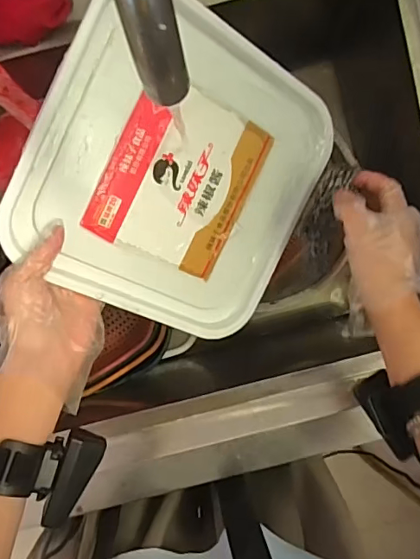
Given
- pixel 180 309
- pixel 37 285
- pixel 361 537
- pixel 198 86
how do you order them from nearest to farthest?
1. pixel 37 285
2. pixel 198 86
3. pixel 180 309
4. pixel 361 537

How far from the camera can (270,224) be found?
1.621 ft

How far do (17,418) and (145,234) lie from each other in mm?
177

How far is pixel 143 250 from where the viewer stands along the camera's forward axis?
0.441m

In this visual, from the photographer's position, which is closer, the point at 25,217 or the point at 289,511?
the point at 25,217

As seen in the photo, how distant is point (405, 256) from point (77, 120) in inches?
10.63

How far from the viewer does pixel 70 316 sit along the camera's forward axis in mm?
391

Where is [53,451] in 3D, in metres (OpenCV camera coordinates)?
(-0.117, 0.128, 0.379)

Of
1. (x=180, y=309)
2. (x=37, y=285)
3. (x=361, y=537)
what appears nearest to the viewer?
(x=37, y=285)

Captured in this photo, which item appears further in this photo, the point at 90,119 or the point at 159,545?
the point at 159,545

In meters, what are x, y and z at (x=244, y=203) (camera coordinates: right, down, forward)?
(0.031, -0.070, 0.471)

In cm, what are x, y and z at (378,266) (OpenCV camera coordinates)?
(12.7, -1.0, 38.4)

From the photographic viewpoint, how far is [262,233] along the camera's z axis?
49.0 cm

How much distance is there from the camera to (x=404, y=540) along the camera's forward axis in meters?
0.606

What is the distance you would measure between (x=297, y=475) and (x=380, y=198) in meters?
0.347

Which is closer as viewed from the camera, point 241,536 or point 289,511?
point 241,536

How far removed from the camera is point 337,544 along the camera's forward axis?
0.505 meters

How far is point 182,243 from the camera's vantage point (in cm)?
45.6

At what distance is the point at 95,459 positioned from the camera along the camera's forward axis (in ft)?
1.282

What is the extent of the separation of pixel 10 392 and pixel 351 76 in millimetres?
586

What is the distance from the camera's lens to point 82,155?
0.403 meters

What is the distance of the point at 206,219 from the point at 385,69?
1.183 ft

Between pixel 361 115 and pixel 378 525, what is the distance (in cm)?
53.7
